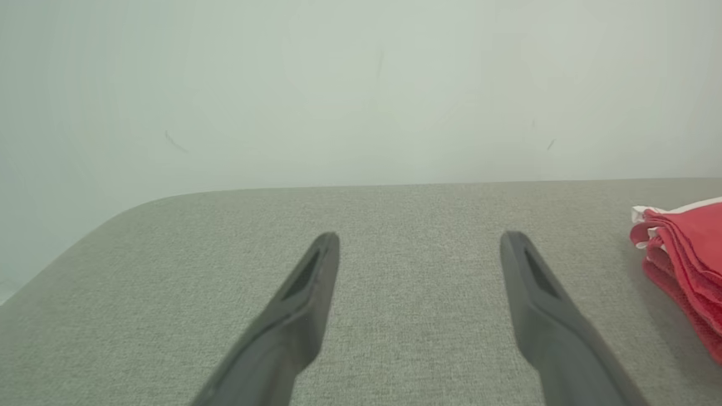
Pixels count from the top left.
measured depth of the spot at 100,292: 0.341 metres
measured depth of the spot at 30,232: 0.744 metres
measured depth of the spot at 694,22: 0.540 metres
measured depth of the spot at 569,39: 0.566 metres
measured depth of the spot at 425,255: 0.328 metres
measured depth of the spot at 143,147: 0.674 metres
camera depth of the spot at 34,148: 0.685 metres
